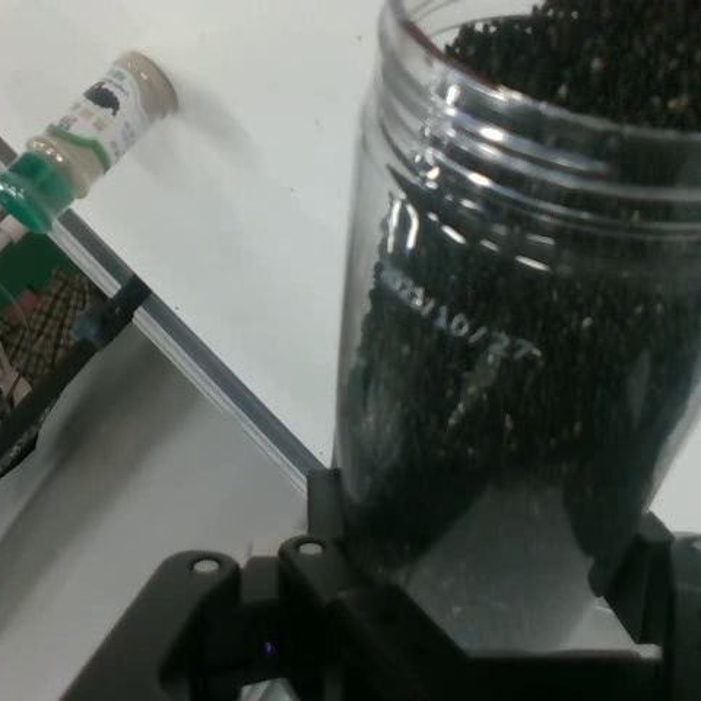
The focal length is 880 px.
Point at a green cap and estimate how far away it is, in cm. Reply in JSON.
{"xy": [32, 190], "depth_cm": 42.8}
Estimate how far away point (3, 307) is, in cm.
214.3
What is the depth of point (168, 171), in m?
0.55
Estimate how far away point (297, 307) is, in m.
0.59
